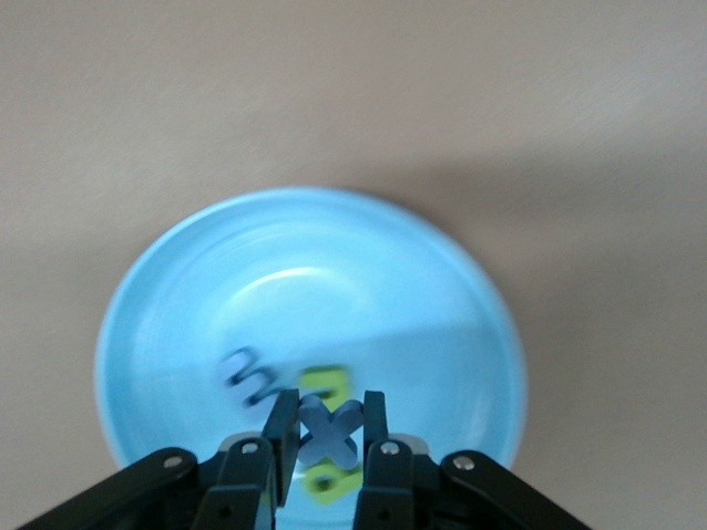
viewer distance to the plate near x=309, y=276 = 211 mm
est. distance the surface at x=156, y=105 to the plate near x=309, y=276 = 109 mm
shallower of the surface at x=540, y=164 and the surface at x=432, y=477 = The surface at x=432, y=477
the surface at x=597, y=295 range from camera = 208 mm
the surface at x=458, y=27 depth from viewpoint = 190 mm
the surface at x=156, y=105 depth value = 205 mm
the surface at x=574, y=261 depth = 206 mm
